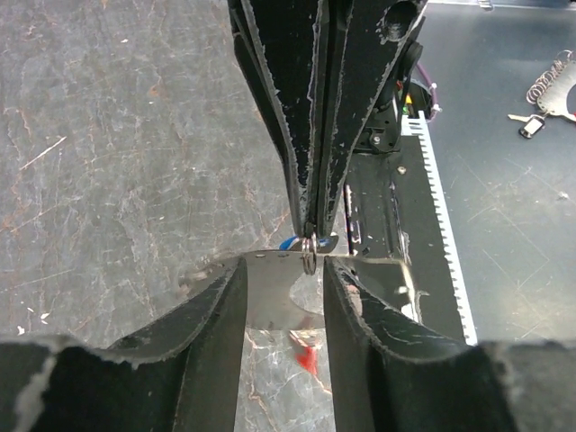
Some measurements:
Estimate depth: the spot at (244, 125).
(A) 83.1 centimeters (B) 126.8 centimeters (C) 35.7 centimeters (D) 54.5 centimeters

(D) 54.5 centimeters

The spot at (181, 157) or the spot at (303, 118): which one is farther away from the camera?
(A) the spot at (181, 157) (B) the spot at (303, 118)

(A) the spot at (181, 157)

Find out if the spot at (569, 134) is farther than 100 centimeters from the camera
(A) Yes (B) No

(B) No

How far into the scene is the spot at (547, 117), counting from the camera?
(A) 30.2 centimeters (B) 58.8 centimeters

(B) 58.8 centimeters

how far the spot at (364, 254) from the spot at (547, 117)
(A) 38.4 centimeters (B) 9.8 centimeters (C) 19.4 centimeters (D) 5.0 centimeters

(A) 38.4 centimeters

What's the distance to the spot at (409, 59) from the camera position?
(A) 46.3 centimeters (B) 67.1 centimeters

(A) 46.3 centimeters

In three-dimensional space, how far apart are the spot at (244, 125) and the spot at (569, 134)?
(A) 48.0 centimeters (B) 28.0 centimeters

(A) 48.0 centimeters

